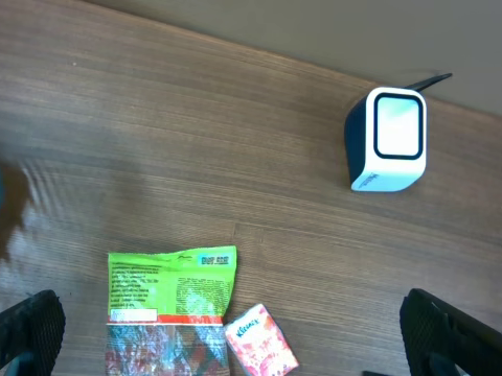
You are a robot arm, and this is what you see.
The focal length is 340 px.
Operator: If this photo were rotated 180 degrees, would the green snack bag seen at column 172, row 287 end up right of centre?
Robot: yes
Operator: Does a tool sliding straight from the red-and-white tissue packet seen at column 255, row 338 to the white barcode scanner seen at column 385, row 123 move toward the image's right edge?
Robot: yes
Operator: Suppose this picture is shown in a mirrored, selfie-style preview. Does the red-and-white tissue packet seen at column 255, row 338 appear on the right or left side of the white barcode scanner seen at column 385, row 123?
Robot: right
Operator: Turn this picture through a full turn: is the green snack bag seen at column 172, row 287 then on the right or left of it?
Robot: left
